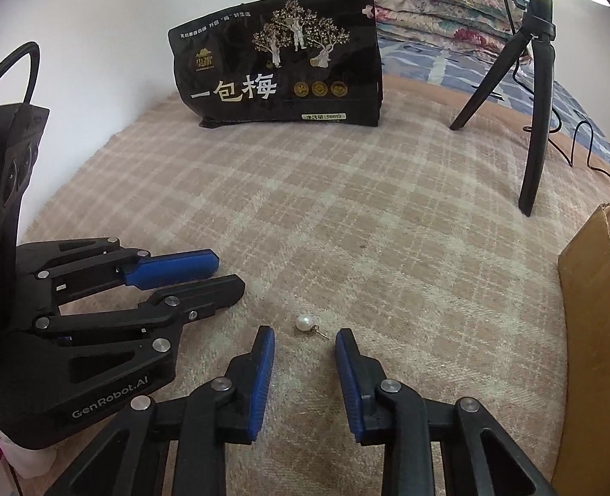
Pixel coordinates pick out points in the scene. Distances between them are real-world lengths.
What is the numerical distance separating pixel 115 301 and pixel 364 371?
6.85 inches

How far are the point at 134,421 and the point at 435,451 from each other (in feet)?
0.402

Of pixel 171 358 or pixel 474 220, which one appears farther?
pixel 474 220

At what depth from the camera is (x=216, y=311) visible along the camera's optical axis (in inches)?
5.69

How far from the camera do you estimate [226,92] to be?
10.22 inches

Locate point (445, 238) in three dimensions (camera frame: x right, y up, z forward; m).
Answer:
(0.090, 0.007, 0.157)

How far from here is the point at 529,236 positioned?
15.0cm

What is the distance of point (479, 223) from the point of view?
161mm

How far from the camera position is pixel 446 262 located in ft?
0.478

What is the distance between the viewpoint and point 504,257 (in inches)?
5.59

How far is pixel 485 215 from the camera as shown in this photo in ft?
0.542

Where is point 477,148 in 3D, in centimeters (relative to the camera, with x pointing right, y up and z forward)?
(17.4, 10.3, 22.0)

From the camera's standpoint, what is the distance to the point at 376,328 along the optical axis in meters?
0.128

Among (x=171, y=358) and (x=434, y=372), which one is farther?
(x=434, y=372)

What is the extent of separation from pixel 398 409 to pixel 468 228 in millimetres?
142

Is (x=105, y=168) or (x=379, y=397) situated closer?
(x=379, y=397)

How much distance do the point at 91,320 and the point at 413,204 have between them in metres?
0.196
